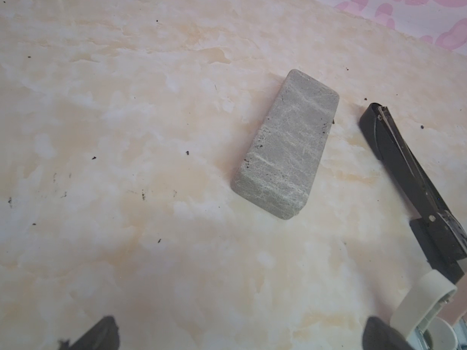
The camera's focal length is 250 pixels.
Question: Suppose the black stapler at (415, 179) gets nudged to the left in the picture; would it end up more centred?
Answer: yes

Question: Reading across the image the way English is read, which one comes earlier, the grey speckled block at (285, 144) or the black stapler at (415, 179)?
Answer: the grey speckled block

